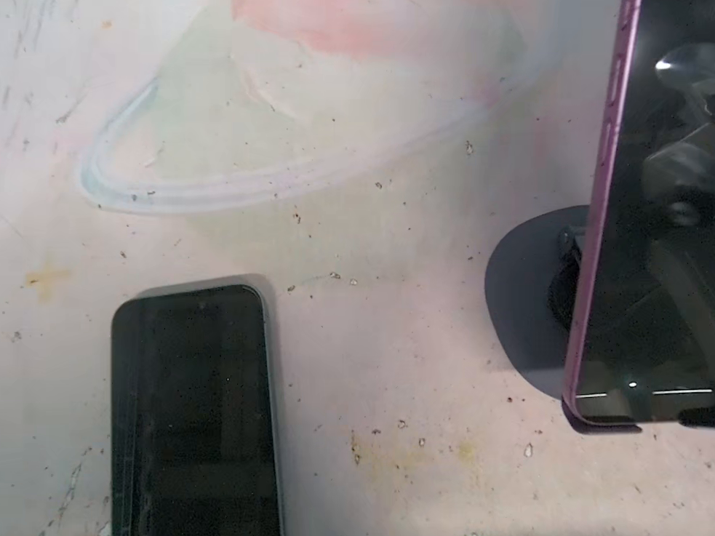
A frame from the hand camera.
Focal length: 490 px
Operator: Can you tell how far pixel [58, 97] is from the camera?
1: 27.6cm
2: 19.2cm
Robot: 1
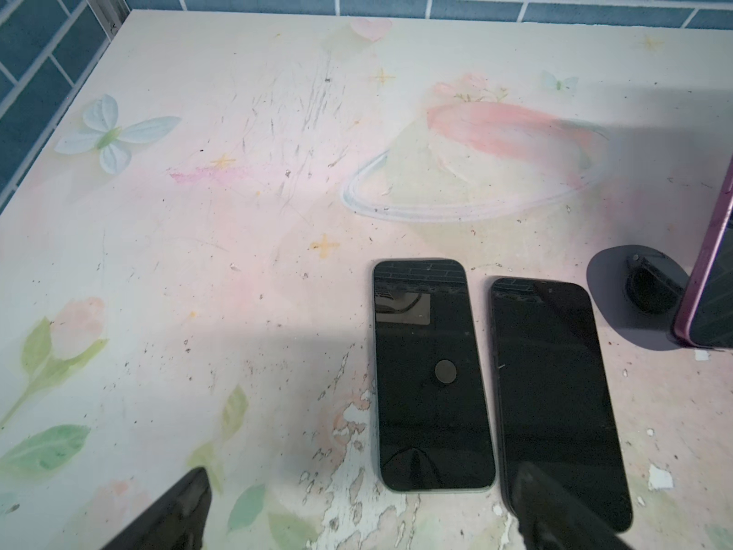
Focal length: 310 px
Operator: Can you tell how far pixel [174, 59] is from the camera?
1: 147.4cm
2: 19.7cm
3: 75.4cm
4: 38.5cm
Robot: 4
